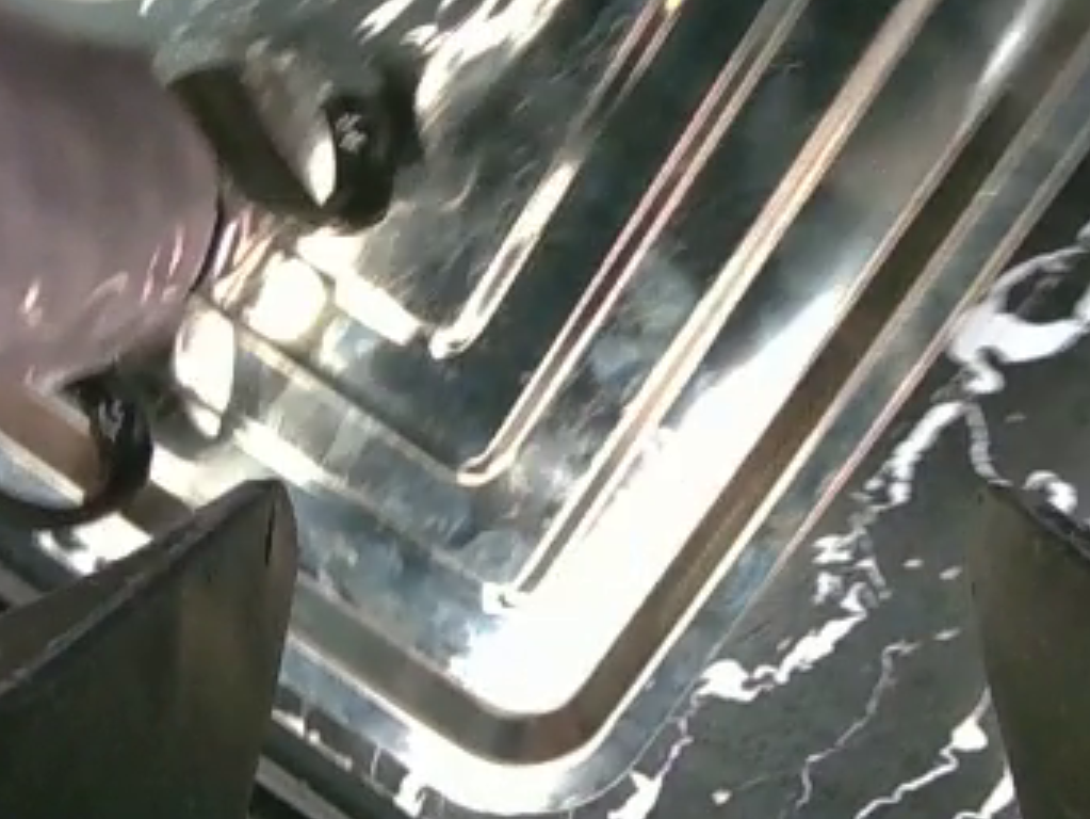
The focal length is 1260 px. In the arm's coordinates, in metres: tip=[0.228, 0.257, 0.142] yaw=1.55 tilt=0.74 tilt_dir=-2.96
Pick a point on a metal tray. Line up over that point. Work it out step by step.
Metal tray: pixel (560, 404)
Going straight down, the gripper lands at: (740, 343)
Offset right in the image ~ -0.041 m
Offset up in the image ~ -0.015 m
Image right, in the arm's axes = (cos(yaw), sin(yaw)) = (cos(1.55), sin(1.55)) = (0.021, 1.000)
Image up, in the arm's axes = (-sin(yaw), cos(yaw)) = (-1.000, 0.021)
Move = offset right * image right + offset up * image up = -0.041 * (0.021, 1.000) + (-0.015) * (-1.000, 0.021) = (0.014, -0.041) m
Goal = tip + move = (0.228, 0.257) + (0.014, -0.041) = (0.242, 0.216) m
Length of the move = sqrt(0.014**2 + (-0.041)**2) = 0.043 m
Already lined up (within 0.02 m)? 0.043 >= 0.02, so no
